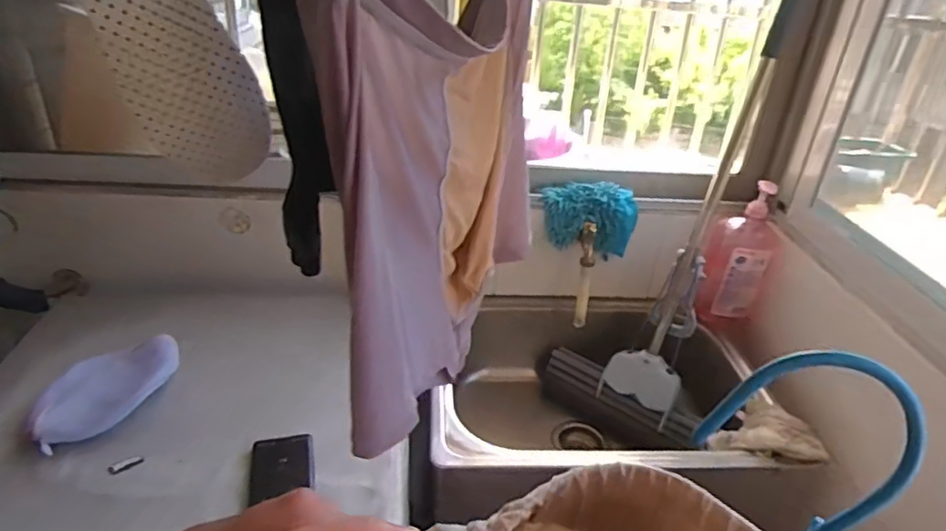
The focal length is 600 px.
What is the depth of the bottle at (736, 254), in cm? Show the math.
Edge pixels: (758, 181), (732, 326)
True size ≈ 28.6 cm
Size in pixels = sqrt((758 - 732)^2 + (326 - 181)^2) = 147 px
Distance = focal length * true size / size in pixels = 600 * 28.6 / 147 = 116.7 cm
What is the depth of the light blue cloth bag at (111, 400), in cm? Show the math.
Edge pixels: (27, 428), (179, 353)
True size ≈ 24.0 cm
Size in pixels = sqrt((179 - 27)^2 + (428 - 353)^2) = 169 px
Distance = focal length * true size / size in pixels = 600 * 24.0 / 169 = 85.2 cm
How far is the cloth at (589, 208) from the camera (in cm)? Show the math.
Edge pixels: (543, 219), (637, 219)
True size ≈ 18.4 cm
Size in pixels = 637 - 543 = 94 px
Distance = focal length * true size / size in pixels = 600 * 18.4 / 94 = 117.4 cm
